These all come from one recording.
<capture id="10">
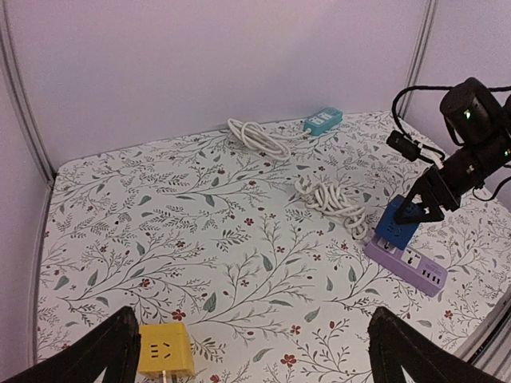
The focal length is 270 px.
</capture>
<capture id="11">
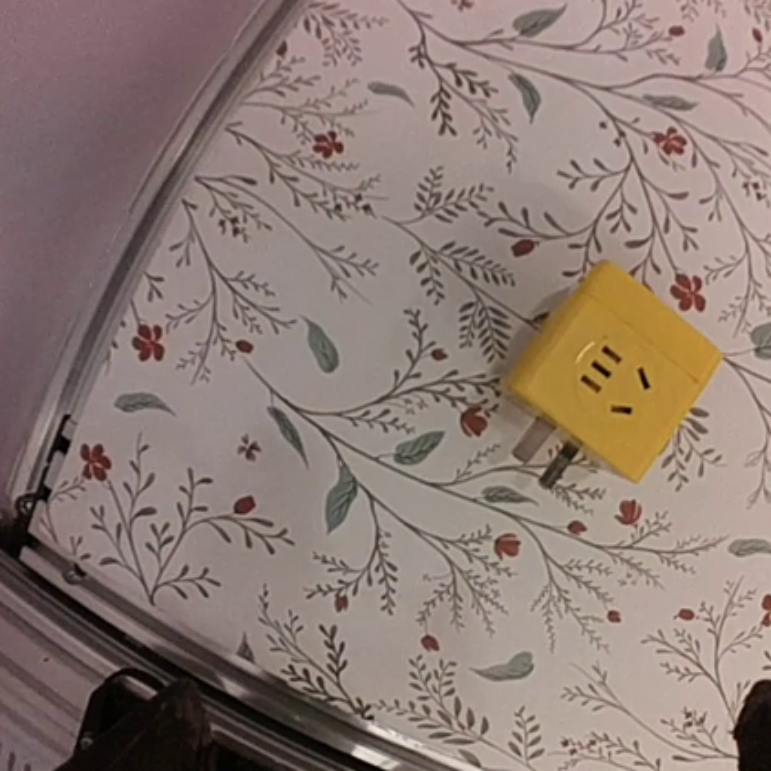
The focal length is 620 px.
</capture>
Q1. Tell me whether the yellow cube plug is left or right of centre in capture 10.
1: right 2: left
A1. 2

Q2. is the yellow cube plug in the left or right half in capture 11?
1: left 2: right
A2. 2

